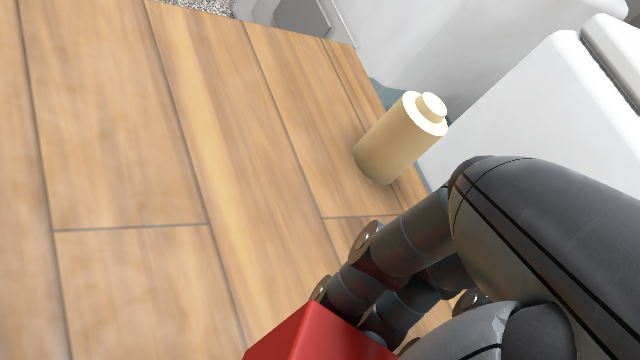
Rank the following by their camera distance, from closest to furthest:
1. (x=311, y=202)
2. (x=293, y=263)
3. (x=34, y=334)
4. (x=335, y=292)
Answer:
(x=335, y=292) → (x=34, y=334) → (x=293, y=263) → (x=311, y=202)

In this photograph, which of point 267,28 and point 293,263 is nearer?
point 293,263

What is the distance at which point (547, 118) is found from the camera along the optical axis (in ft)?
3.54

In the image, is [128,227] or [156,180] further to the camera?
[156,180]

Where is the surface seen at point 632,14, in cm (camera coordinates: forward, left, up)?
(201.1, -115.6, 61.2)

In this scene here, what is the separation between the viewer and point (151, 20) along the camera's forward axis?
0.56 meters

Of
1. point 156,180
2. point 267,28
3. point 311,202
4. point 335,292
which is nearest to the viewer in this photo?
point 335,292

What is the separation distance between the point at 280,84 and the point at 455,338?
1.785ft

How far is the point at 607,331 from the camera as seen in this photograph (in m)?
0.07

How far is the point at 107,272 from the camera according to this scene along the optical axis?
0.38m

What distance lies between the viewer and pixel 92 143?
1.415 feet

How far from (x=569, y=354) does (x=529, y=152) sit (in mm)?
1107

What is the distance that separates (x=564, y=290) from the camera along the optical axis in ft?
0.27

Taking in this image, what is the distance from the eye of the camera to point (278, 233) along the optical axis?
0.48m

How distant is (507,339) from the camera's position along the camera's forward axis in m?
0.09

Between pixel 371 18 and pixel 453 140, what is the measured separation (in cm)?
43.9

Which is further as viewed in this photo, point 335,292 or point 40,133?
point 40,133

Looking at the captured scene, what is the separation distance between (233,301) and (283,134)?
0.674ft

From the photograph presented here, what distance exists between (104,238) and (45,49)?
184mm

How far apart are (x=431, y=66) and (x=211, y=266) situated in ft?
3.83

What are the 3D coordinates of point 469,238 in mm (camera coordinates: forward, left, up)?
(118, -32, -13)

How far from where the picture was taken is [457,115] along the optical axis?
1762mm

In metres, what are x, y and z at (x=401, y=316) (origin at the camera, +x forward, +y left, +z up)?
(0.206, -0.031, -0.052)
